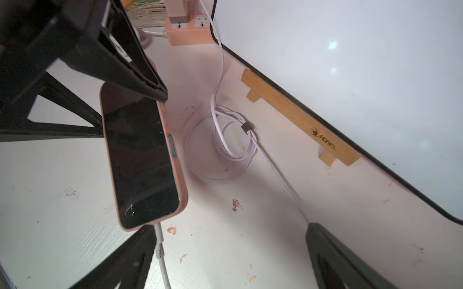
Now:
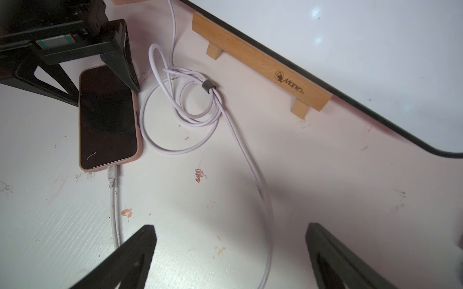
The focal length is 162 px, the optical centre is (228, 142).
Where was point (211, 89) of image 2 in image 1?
[249, 131]
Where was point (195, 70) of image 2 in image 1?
[235, 111]
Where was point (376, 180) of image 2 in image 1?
[395, 233]
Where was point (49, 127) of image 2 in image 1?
hidden
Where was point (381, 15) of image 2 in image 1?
[407, 103]
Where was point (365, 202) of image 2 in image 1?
[385, 253]
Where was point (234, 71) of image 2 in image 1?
[269, 114]
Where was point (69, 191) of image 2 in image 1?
hidden
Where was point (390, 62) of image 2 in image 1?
[413, 139]
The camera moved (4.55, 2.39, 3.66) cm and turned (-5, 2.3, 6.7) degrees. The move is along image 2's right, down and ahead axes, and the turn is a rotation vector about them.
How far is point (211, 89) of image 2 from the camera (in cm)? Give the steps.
Same point in image 1: (249, 131)
Lens distortion: small
Without the rotation = (249, 131) rotated by (5, -2.3, -6.7) degrees = (240, 115)
Parallax in x = 240 - 211 = 29 px
Pixels from centre = 240 - 228 = 12 px
Depth = (focal length × move right - pixels from centre × move ahead) / parallax = (162 × 4.55 - 12 × 3.66) / 29 = (737.1 - 43.92) / 29 = 693.18 / 29 = 23.9 cm
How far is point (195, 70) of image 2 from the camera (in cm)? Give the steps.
Same point in image 1: (235, 111)
Lens distortion: small, but non-square pixels can throw off triangulation
Estimated depth ≈ 25.5 cm
